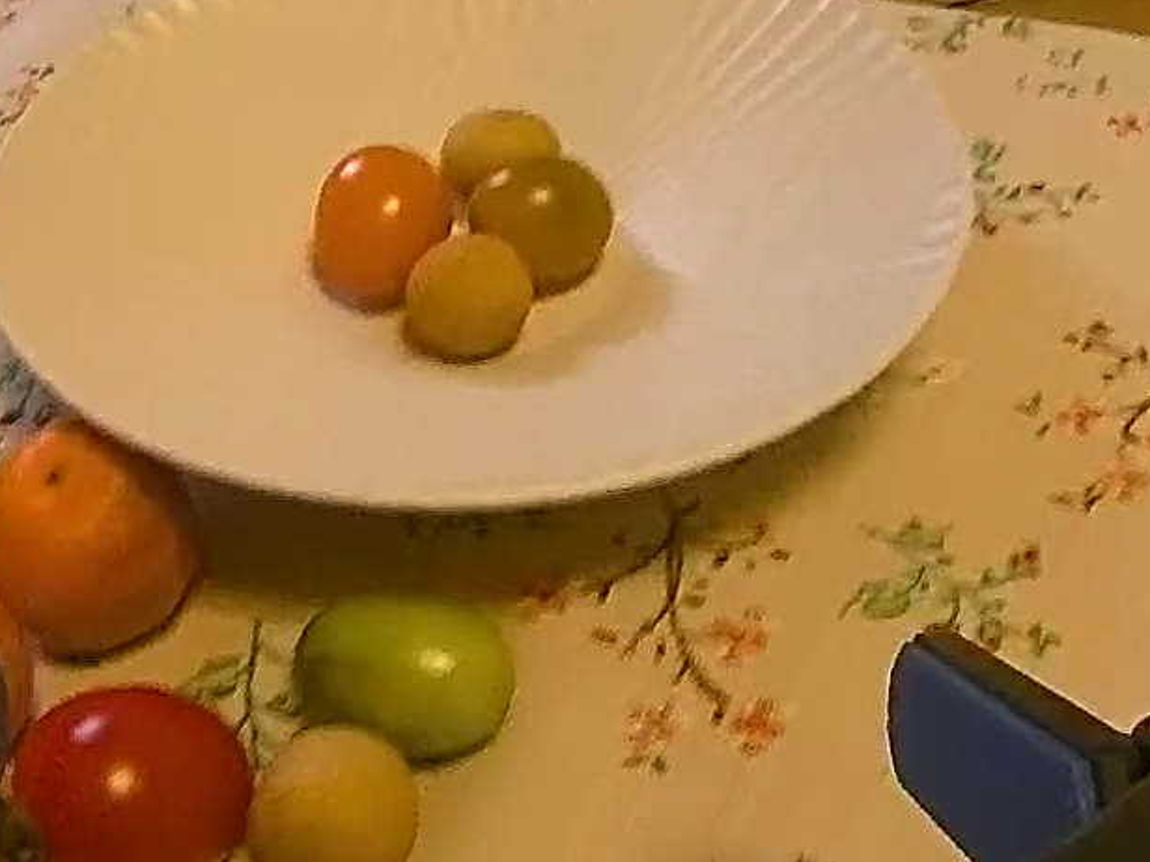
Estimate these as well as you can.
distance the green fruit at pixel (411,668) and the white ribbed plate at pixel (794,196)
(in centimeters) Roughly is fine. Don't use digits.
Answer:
fourteen centimetres
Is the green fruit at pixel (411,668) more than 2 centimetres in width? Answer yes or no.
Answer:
yes
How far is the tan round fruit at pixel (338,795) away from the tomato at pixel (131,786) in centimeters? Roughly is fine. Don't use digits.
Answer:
three centimetres
